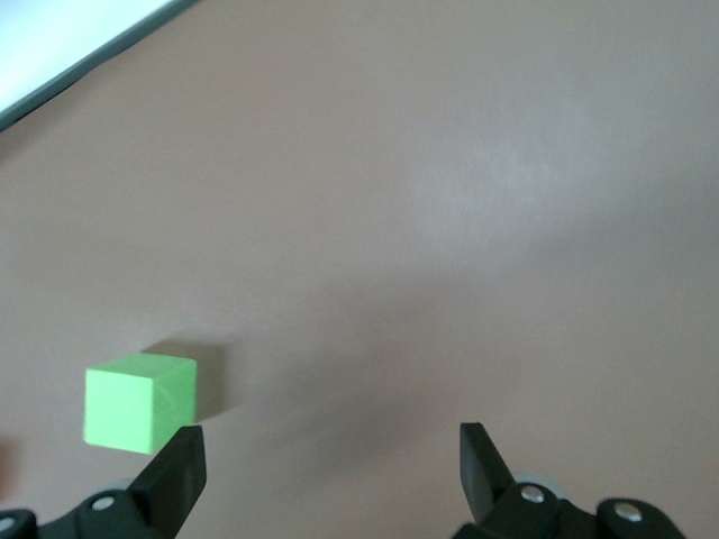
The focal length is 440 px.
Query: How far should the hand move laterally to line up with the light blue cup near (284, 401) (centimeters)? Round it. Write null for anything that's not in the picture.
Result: null
